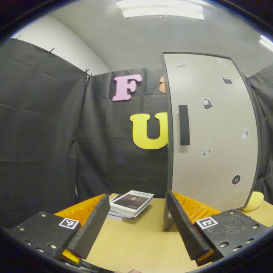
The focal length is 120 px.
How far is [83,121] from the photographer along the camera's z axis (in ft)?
3.42

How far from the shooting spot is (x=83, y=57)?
4.810 feet

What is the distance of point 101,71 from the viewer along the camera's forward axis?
82.34 inches

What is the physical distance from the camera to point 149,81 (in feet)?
3.47

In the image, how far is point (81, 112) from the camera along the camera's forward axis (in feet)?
3.48

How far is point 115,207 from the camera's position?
0.52 m

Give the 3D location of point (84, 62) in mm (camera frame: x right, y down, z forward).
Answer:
(-858, -1410, 1517)

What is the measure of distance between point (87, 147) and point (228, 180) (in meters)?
1.03

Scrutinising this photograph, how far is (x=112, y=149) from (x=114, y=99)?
1.737 feet

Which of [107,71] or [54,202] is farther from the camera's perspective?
[107,71]

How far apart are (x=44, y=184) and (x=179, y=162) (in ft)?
2.96

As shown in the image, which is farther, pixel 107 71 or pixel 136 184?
pixel 107 71

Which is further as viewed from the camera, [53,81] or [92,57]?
[92,57]

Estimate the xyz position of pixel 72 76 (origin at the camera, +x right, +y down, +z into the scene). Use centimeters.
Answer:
(-65.5, -70.8, 97.3)

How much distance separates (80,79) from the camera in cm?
108.4

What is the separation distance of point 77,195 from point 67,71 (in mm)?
1402

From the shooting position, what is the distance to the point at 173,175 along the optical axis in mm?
392
